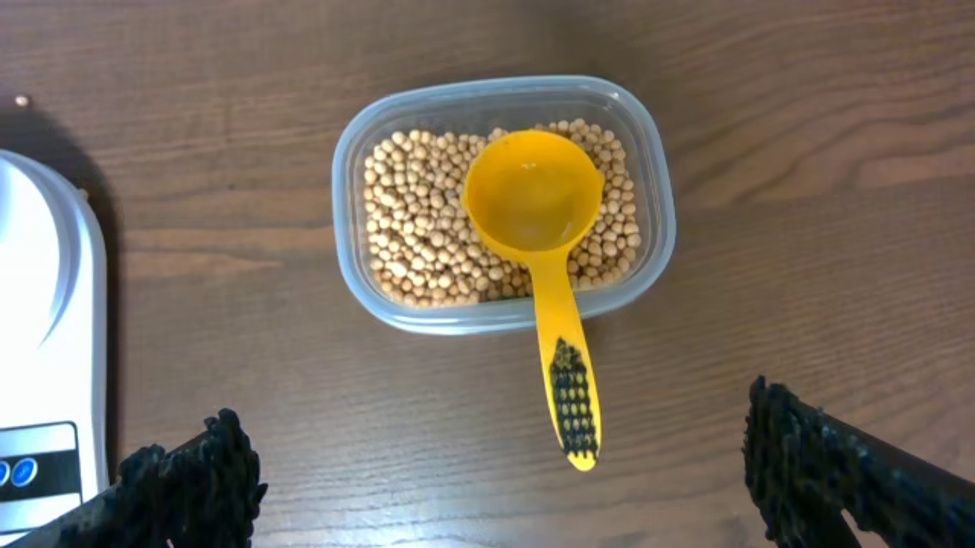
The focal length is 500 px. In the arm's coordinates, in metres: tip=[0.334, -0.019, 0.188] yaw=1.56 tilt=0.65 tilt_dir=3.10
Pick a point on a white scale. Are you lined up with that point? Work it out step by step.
White scale: pixel (52, 244)
Spot straight below the gripper: (474, 404)
Gap right in the picture ≈ -0.228 m
Gap up in the picture ≈ 0.082 m
Picture right, in the arm's axes = (cos(yaw), sin(yaw)) = (cos(1.56), sin(1.56)) = (0.011, 1.000)
Picture up, in the arm's axes = (-sin(yaw), cos(yaw)) = (-1.000, 0.011)
Move = gap right × picture right + gap up × picture up = -0.228 × (0.011, 1.000) + 0.082 × (-1.000, 0.011) = (-0.085, -0.227) m
Target = tip + move = (0.334, -0.019) + (-0.085, -0.227) = (0.249, -0.246) m
Length of the move = √((-0.085)² + (-0.227)²) = 0.242 m
Lined up (within 0.02 m)? 0.242 ≥ 0.02, so no
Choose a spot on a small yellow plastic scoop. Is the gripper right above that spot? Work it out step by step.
Small yellow plastic scoop: pixel (533, 189)
Spot straight below the gripper: (474, 404)
Gap right in the picture ≈ 0.028 m
Gap up in the picture ≈ 0.108 m
Picture right, in the arm's axes = (cos(yaw), sin(yaw)) = (cos(1.56), sin(1.56)) = (0.011, 1.000)
Picture up, in the arm's axes = (-sin(yaw), cos(yaw)) = (-1.000, 0.011)
Move = gap right × picture right + gap up × picture up = 0.028 × (0.011, 1.000) + 0.108 × (-1.000, 0.011) = (-0.108, 0.029) m
Target = tip + move = (0.334, -0.019) + (-0.108, 0.029) = (0.226, 0.010) m
Length of the move = √((-0.108)² + 0.029²) = 0.112 m
Lined up (within 0.02 m)? 0.112 ≥ 0.02, so no
